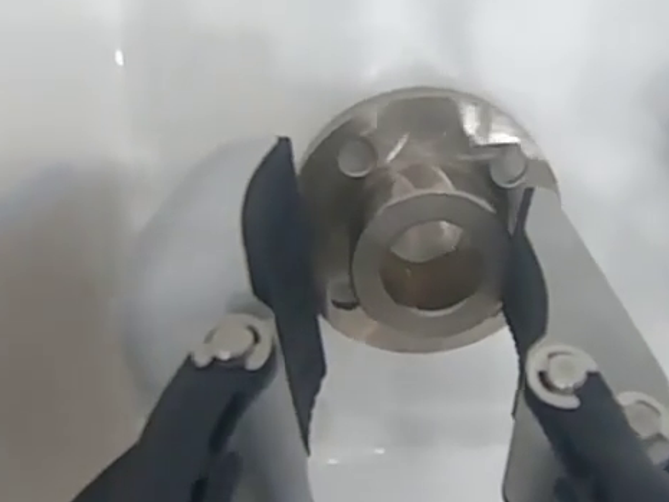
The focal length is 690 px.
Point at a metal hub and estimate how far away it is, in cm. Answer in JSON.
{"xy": [412, 181], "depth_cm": 13.0}
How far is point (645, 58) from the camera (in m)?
0.138
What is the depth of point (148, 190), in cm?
14.0
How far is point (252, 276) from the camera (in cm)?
10.9
